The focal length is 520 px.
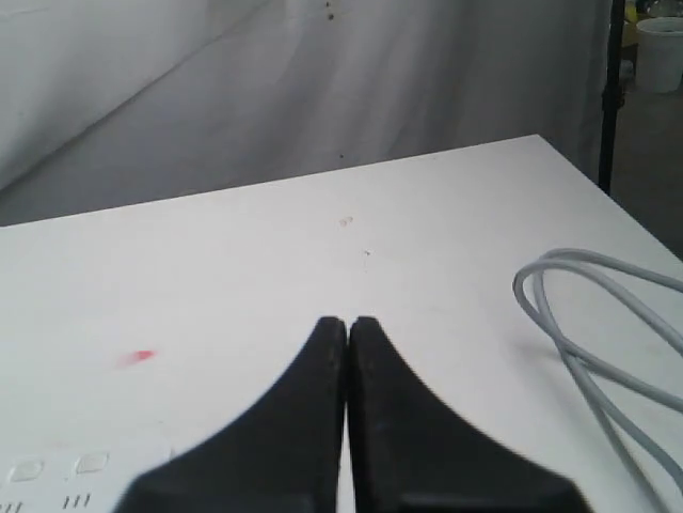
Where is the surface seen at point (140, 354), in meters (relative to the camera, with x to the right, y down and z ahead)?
(-0.171, 0.101, 0.452)

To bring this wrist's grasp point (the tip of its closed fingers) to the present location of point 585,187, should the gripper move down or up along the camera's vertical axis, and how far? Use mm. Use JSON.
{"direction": "up", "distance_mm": 87}

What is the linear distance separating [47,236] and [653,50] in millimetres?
2563

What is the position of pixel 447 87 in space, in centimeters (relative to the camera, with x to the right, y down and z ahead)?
(19.3, -26.9, 95.3)

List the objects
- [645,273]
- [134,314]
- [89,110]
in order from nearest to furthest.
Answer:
[645,273]
[134,314]
[89,110]

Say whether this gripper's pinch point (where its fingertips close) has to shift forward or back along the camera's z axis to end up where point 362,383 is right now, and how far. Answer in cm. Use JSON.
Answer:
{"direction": "back", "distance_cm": 3.3}

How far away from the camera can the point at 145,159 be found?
3.066 feet

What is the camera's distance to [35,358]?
46.5cm

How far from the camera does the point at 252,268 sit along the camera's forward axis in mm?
535

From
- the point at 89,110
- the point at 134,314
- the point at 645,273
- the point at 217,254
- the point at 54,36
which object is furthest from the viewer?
the point at 89,110

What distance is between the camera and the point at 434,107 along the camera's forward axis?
0.968 m

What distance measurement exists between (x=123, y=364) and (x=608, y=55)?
2.845 ft

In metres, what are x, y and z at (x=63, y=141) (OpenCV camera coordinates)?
(-0.463, -0.158, 0.886)

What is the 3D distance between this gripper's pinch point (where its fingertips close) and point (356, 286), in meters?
0.369

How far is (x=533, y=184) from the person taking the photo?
599mm

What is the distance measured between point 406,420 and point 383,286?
41.1 cm

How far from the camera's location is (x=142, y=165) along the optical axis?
938 mm

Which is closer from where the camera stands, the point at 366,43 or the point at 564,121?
the point at 366,43

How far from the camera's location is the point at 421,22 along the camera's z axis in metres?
0.887

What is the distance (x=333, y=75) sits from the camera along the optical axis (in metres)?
0.912

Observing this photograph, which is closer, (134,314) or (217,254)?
(134,314)

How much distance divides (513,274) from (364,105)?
0.555 metres

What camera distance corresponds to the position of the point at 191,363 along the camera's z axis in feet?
1.427

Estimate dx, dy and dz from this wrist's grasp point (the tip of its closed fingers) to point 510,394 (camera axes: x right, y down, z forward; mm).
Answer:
(117, 77, 250)

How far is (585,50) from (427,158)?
0.469m

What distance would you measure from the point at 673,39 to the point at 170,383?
2.594 m

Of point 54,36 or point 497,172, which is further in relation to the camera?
point 54,36
